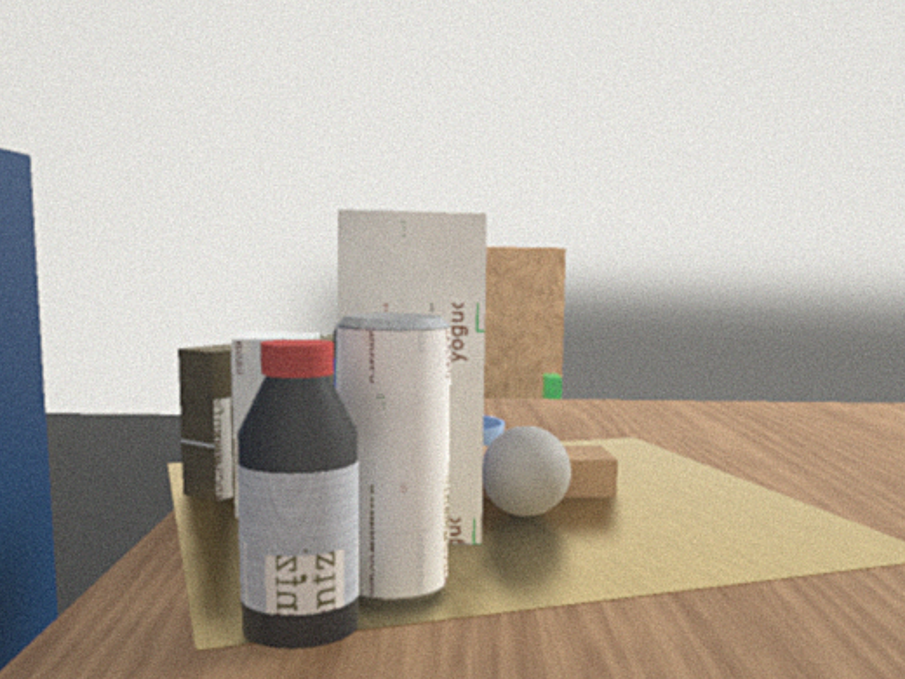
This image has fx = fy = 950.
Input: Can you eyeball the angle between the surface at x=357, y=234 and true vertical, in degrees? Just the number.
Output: 0
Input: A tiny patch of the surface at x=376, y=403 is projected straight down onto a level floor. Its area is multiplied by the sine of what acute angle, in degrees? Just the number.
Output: 0
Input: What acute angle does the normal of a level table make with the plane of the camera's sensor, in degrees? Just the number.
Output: 5
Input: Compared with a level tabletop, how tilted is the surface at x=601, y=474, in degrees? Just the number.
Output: 90
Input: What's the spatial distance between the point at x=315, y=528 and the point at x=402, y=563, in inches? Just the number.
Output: 2.5
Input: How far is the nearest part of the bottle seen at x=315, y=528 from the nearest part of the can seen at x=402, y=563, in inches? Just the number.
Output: 0.3
